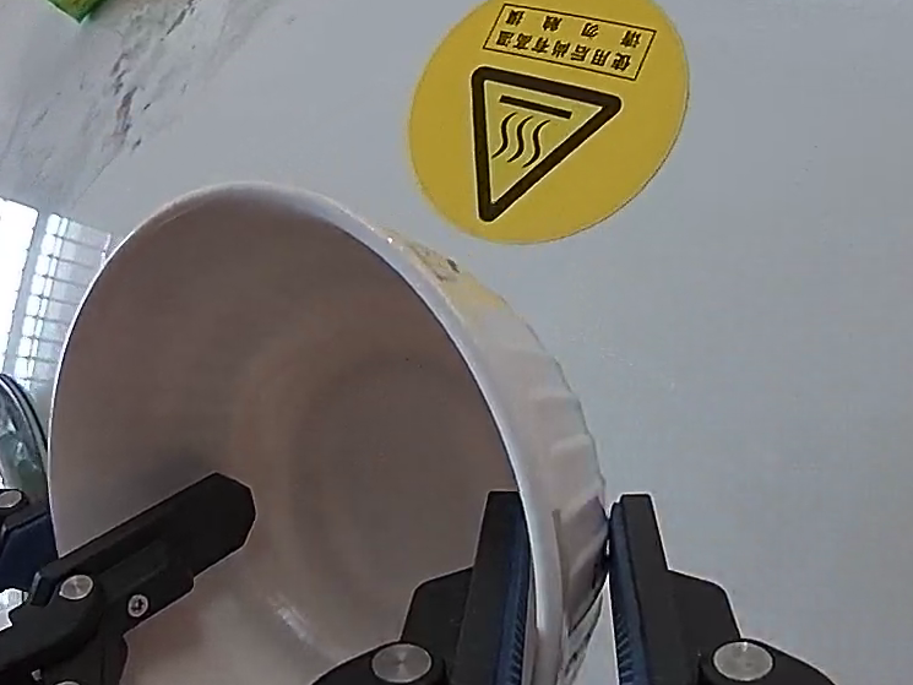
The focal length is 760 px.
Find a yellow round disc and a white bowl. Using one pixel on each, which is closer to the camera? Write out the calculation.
Yellow round disc: at (549, 108), depth ≈ 23.5 cm
White bowl: at (262, 335), depth ≈ 14.8 cm
Comparison: 14.8 < 23.5
Answer: white bowl
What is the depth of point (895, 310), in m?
0.19
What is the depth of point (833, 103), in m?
0.20
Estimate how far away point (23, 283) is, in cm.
34.5
